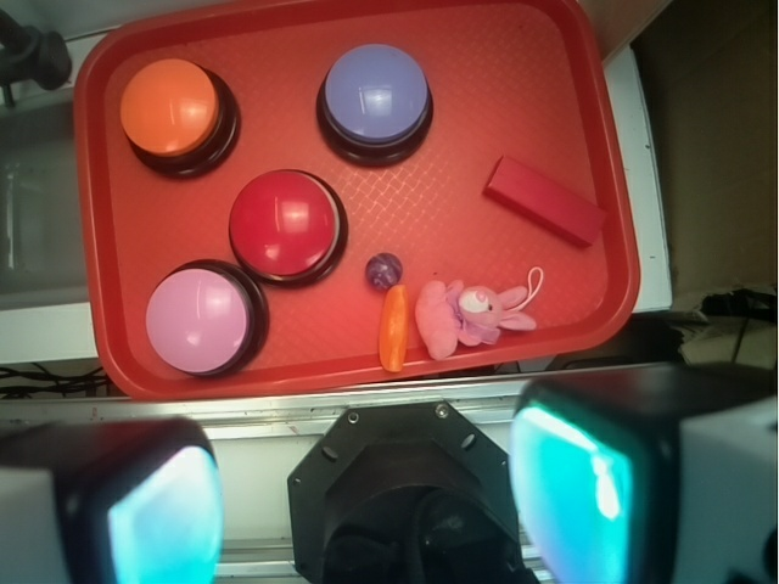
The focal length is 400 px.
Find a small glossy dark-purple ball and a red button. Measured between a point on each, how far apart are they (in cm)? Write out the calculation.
Small glossy dark-purple ball: at (384, 269), depth ≈ 27.6 cm
Red button: at (285, 220), depth ≈ 26.3 cm
Offset across the image ≈ 7.2 cm
Depth offset = 27.6 - 26.3 = 1.3 cm
Total distance = √(offset across the image² + depth offset²) = √(7.2² + 1.3²) = 7.3 cm
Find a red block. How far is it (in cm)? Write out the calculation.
Location: (542, 200)
Edge pixels: (492, 172), (599, 232)
Apparent size = √((599 - 492)² + (232 - 172)²) = 123 px
Actual size ≈ 9.2 cm
Depth = focal length · actual size / apparent size = 400 · 9.2 / 123 = 29.9 cm
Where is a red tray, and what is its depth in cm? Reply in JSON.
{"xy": [537, 73], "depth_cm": 30.1}
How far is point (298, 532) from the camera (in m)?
0.264
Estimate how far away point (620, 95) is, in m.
0.306
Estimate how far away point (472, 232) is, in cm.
29.8
